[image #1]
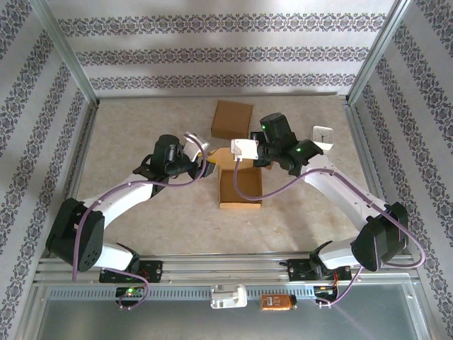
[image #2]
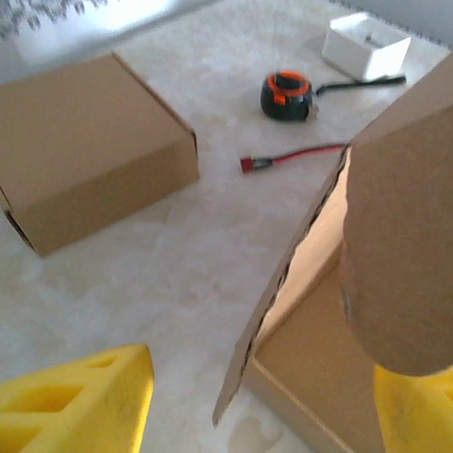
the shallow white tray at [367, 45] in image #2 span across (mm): 107
